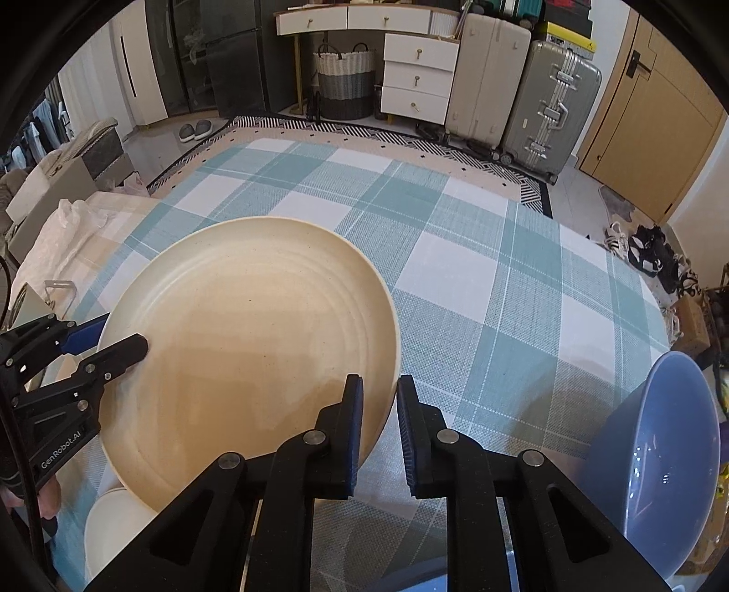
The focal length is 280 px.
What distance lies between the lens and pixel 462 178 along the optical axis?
1204mm

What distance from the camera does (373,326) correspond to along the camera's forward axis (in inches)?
6.44

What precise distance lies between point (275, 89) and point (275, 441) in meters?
2.14

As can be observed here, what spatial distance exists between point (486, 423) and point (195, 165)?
1874 millimetres

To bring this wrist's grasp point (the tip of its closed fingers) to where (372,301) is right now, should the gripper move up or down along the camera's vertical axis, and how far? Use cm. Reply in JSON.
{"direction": "up", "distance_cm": 4.5}

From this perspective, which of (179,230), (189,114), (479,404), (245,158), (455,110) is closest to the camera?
(479,404)

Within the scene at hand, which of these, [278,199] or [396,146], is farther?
[396,146]

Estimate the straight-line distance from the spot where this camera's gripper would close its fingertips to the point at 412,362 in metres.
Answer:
0.09

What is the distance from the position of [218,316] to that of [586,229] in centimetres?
162.2

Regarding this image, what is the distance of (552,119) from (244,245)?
159.9 centimetres

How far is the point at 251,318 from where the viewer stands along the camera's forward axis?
0.577 feet

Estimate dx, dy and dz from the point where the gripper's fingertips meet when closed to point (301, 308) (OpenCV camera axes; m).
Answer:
(-0.050, -0.041, 0.049)

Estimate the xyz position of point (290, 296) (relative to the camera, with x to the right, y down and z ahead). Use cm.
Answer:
(-5.8, -1.2, 18.1)

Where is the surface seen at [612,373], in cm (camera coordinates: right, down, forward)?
(24.4, 6.1, 20.9)

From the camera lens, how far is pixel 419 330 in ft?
0.74

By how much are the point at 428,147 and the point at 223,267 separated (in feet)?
4.98

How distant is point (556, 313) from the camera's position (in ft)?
0.79

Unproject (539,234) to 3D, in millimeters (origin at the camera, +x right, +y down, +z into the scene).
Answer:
(201, -99, 295)

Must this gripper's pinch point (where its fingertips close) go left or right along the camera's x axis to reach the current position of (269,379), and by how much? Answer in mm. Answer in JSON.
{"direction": "left", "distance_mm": 68}

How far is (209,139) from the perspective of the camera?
1.43 metres

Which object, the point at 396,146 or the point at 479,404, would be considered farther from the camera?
the point at 396,146

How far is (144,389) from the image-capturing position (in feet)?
0.49

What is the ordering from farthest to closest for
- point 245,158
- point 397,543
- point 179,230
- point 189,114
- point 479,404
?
point 189,114
point 245,158
point 179,230
point 479,404
point 397,543

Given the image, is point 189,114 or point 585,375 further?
point 189,114

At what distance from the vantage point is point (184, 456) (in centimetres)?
13.0

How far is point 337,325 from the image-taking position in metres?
0.17

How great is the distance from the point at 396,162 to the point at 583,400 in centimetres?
36.2
